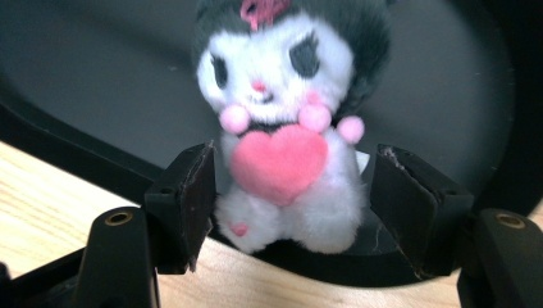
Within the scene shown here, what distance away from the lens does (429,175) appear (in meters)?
0.075

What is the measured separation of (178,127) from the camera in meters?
0.141

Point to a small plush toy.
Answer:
(286, 128)

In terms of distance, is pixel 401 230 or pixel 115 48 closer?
pixel 401 230

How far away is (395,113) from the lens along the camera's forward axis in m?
0.135

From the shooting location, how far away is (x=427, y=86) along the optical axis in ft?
0.440

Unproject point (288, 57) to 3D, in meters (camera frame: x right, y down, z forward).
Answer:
(0.006, -0.032, 0.091)

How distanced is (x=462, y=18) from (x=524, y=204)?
0.287ft

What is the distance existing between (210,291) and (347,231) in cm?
9.4

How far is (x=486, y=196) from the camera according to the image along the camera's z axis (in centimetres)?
12.7

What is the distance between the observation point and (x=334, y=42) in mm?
88

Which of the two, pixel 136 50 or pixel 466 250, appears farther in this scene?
pixel 136 50

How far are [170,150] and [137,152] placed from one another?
0.70 inches

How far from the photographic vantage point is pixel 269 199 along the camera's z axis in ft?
0.307

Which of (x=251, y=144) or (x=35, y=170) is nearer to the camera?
(x=251, y=144)

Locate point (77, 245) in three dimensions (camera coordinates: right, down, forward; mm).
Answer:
(-104, 49, 148)

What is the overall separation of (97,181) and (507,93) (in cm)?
19.1

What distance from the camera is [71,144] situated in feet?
0.468
